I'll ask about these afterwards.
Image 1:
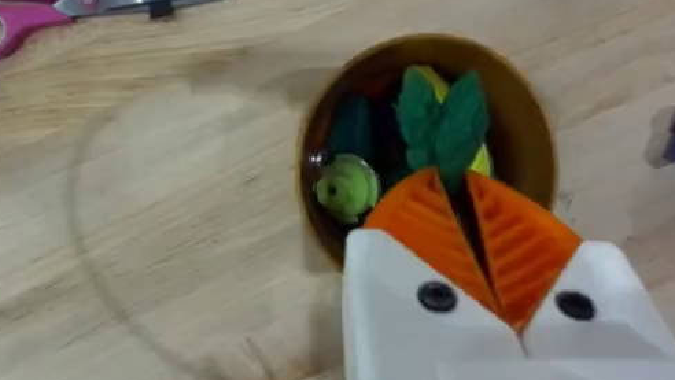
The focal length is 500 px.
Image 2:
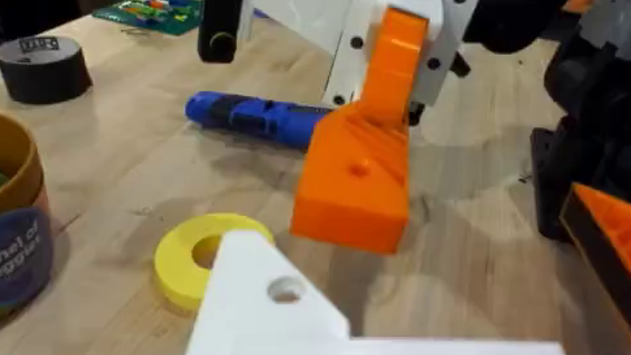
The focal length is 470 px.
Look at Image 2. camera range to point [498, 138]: 0.551 meters
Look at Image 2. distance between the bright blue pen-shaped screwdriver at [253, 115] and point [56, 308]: 0.252 meters
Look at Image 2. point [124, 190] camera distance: 0.439 meters
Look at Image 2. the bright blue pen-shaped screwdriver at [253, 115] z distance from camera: 0.500 meters
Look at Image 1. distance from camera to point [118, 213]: 0.343 meters
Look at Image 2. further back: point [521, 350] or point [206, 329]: Point [206, 329]
